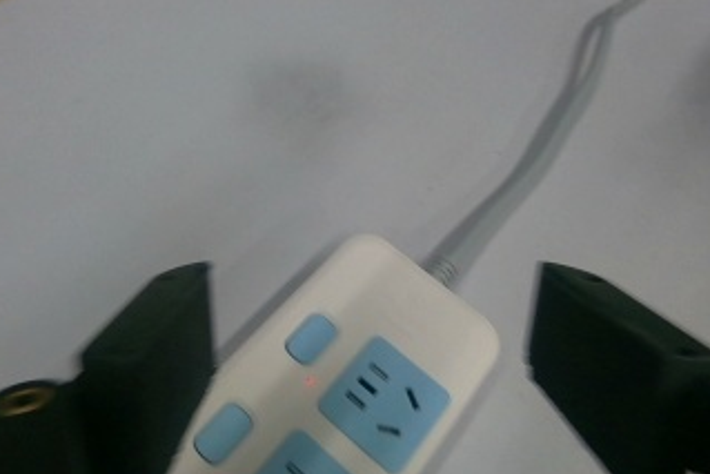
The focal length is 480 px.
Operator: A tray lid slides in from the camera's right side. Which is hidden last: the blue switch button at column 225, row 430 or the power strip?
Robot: the blue switch button
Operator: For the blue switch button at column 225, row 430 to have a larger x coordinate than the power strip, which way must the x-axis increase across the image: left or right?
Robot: left
